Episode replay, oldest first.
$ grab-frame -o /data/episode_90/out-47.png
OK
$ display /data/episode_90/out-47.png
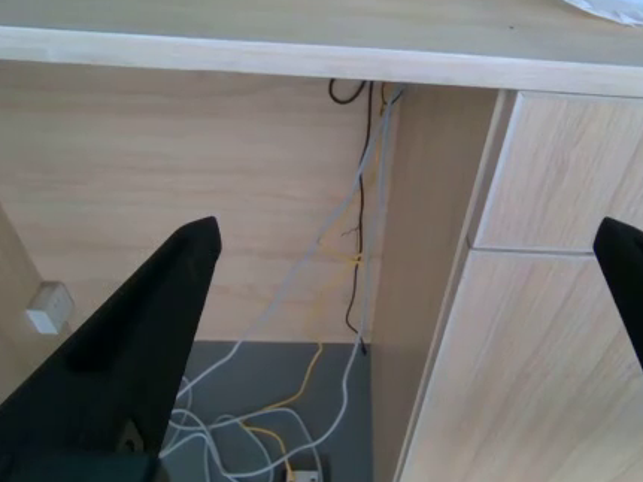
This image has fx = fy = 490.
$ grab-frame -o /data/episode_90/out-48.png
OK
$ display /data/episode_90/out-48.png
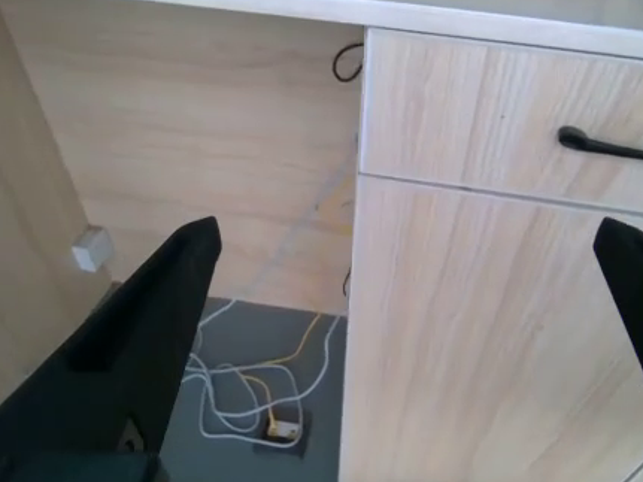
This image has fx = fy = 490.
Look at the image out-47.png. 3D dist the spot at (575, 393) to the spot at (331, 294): 65.3 cm
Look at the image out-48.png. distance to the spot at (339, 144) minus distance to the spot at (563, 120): 61.2 cm
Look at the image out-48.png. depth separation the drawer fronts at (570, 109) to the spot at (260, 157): 68.2 cm
